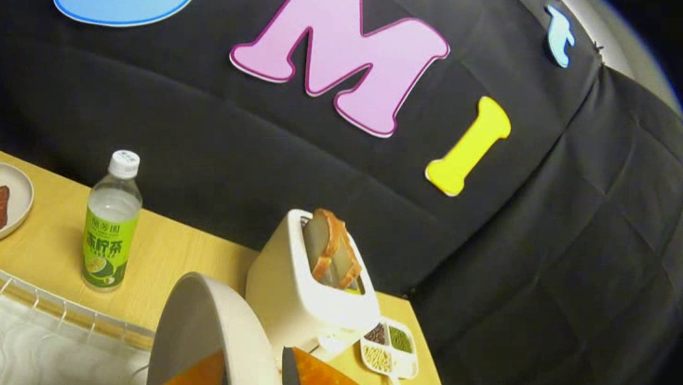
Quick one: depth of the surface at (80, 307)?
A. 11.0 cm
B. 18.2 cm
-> B
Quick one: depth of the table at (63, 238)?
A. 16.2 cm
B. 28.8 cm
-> B
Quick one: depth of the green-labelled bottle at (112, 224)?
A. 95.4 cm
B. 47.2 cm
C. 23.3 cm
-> C
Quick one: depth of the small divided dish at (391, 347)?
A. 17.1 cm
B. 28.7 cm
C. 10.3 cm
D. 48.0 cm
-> D
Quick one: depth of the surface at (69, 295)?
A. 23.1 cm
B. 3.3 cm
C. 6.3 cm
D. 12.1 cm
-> A
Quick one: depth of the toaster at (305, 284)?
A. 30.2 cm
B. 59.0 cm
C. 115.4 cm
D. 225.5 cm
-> A
